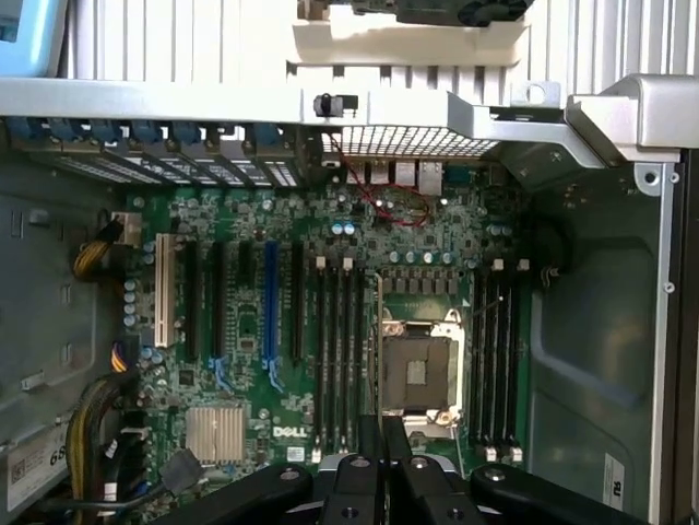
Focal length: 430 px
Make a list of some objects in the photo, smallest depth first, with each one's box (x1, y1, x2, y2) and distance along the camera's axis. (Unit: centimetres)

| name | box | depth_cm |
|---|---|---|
| metal computer case | [0, 75, 699, 523] | 24.3 |
| black yellow cable bundle | [66, 369, 138, 525] | 25.7 |
| black yellow cable bundle | [73, 219, 123, 281] | 26.9 |
| beige plastic part | [154, 234, 177, 348] | 32.4 |
| silver heatsink | [186, 407, 246, 464] | 33.6 |
| green motherboard | [123, 168, 530, 493] | 33.8 |
| thin red wire | [329, 136, 430, 228] | 33.8 |
| beige plastic part | [287, 5, 530, 67] | 34.4 |

